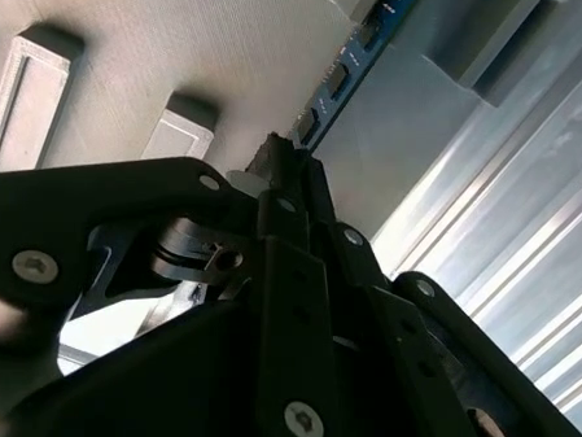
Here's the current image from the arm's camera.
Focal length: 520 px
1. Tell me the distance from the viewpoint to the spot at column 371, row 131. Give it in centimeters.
17.6 cm
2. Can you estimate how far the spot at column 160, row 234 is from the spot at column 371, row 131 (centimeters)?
9.4 cm
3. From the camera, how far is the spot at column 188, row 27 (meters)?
0.152 m
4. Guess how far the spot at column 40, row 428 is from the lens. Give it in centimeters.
5.6 cm
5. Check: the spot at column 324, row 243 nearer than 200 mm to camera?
yes
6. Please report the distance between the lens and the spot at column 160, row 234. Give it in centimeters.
10.7 cm
